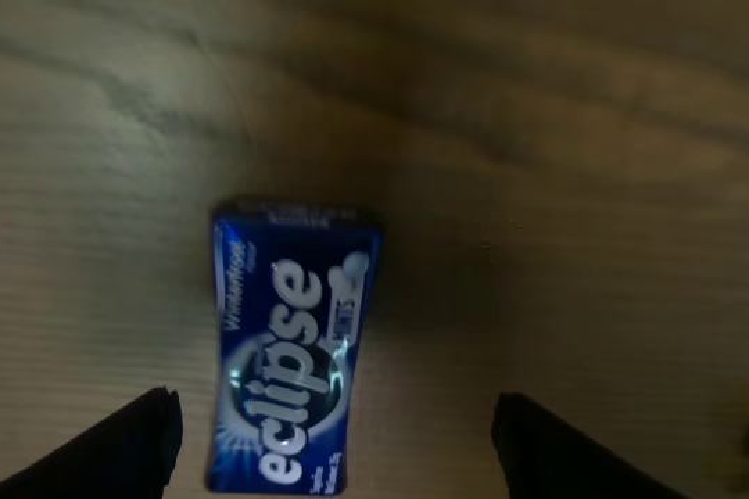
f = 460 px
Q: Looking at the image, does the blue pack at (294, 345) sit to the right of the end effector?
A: no
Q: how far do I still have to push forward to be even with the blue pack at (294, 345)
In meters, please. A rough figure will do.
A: 0.01
